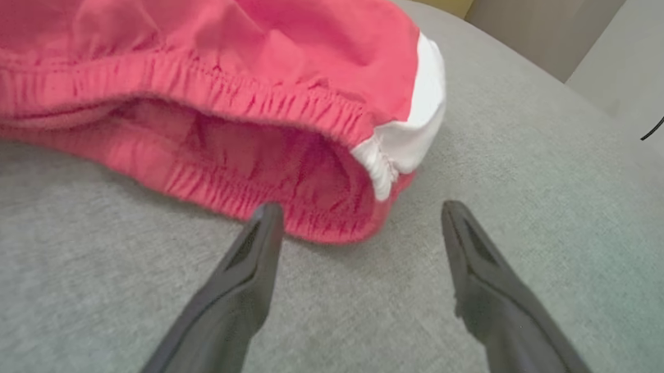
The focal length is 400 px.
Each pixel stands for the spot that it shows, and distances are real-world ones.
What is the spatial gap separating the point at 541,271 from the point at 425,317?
8.4cm

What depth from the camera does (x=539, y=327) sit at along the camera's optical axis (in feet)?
0.217

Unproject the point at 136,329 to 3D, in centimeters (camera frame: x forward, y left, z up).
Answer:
(11.0, 5.2, -3.8)

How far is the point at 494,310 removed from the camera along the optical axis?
0.239ft

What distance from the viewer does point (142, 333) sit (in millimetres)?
110

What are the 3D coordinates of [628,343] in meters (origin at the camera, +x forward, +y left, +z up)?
(0.182, -0.144, -0.077)

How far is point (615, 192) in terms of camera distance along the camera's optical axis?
0.300 meters

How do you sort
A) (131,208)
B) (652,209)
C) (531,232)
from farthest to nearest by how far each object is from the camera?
(652,209) → (531,232) → (131,208)

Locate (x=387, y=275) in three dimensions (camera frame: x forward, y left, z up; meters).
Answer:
(0.154, -0.022, -0.034)

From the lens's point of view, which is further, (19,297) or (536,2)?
(536,2)

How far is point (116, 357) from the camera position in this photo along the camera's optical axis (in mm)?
104

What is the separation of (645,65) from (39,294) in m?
1.048

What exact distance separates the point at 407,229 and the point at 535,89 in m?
0.330

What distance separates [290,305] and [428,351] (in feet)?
0.169

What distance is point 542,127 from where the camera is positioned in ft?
1.104

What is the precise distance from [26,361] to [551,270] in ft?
0.687

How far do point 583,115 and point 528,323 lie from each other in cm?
44.1

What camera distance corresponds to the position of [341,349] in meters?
0.127

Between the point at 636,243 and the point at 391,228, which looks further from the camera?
the point at 636,243

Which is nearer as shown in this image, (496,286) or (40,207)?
(496,286)

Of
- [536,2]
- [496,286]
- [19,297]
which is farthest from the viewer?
[536,2]

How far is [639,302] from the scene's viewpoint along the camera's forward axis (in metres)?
0.209

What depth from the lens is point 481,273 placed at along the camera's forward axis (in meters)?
0.078
